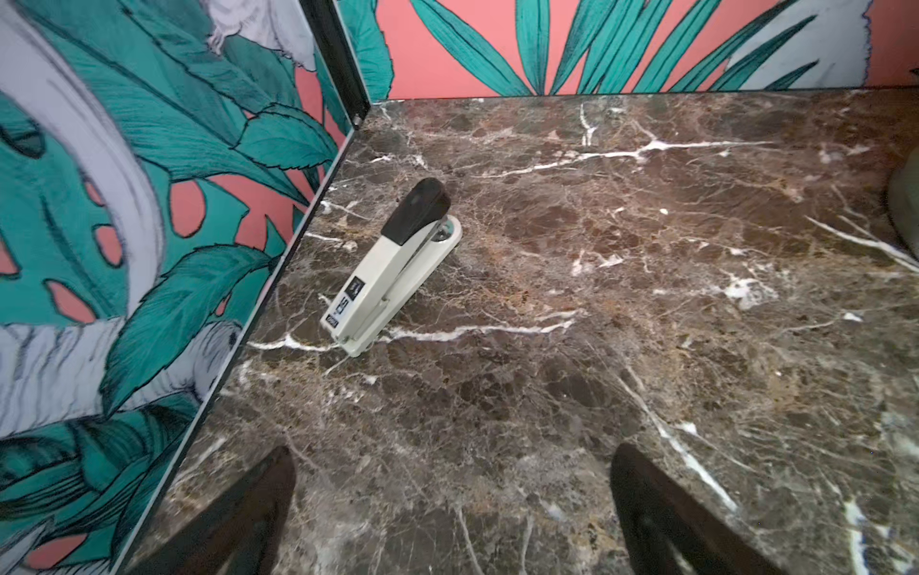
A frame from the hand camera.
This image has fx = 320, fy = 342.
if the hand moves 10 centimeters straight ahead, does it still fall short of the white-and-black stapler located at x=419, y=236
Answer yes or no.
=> yes
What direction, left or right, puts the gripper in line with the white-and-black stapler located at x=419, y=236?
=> left
